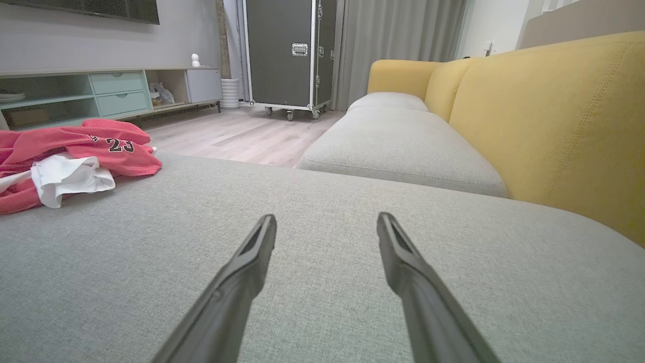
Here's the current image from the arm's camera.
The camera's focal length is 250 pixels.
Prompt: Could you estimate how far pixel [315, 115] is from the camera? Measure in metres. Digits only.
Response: 2.83

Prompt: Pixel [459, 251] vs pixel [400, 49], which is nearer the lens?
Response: pixel [459, 251]

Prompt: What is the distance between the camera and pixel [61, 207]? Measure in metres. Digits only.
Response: 0.32

